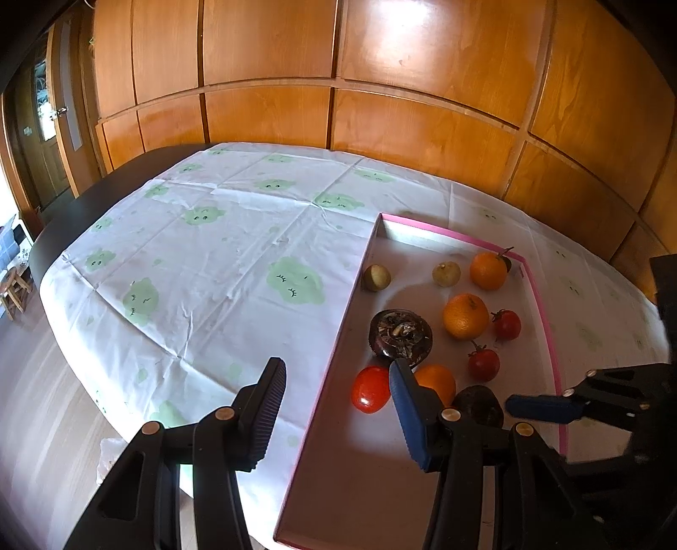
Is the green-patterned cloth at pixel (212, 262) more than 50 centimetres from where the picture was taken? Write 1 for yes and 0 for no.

0

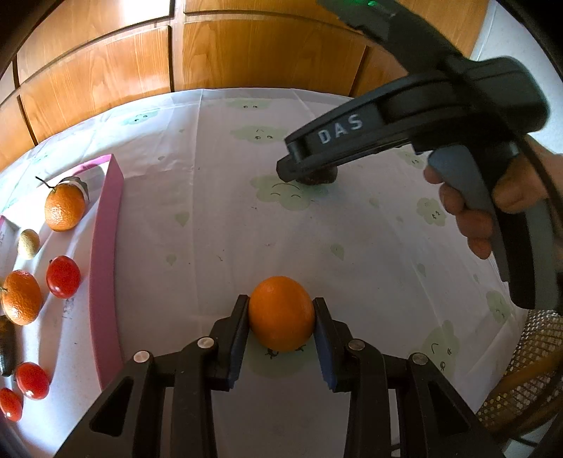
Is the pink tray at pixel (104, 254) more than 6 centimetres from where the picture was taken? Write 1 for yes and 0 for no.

1

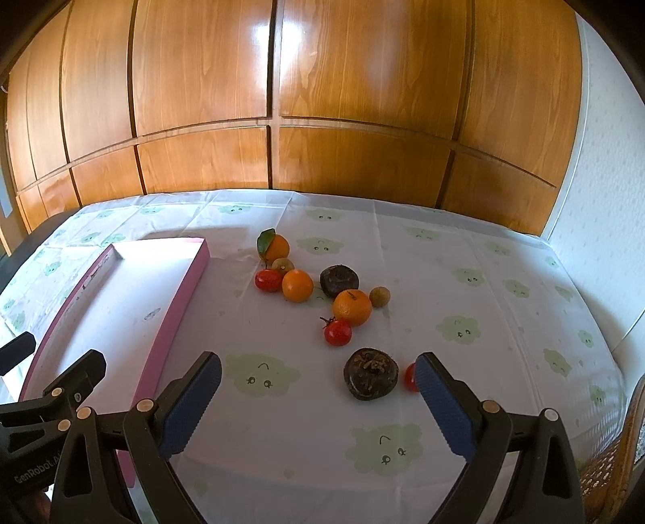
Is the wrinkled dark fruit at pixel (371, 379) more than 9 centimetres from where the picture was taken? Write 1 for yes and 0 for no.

1

